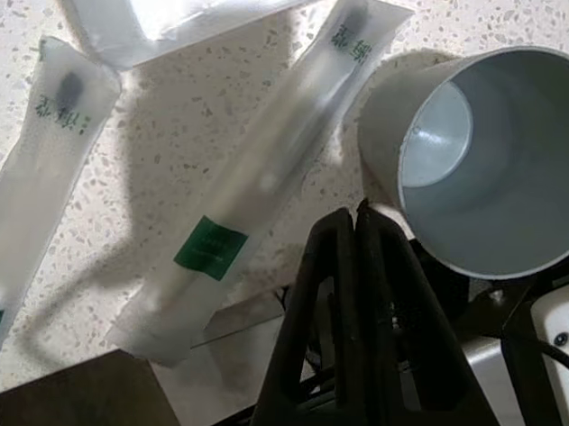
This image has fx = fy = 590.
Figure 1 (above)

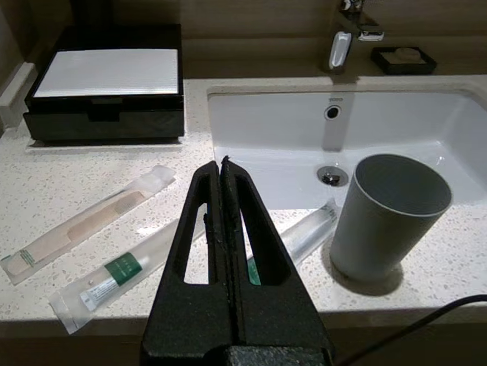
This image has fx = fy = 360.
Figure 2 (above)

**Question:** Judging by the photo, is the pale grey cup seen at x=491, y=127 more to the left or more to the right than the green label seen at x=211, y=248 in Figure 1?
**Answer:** right

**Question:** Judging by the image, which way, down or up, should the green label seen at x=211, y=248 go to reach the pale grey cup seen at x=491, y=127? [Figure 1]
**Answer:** up

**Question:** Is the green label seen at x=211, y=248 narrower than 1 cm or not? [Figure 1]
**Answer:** No

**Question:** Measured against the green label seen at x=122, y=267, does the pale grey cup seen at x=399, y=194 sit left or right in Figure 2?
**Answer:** right

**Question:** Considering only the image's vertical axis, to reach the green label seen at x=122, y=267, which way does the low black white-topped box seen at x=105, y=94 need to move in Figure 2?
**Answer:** down

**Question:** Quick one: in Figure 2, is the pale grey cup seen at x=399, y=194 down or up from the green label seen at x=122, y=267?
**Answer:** up

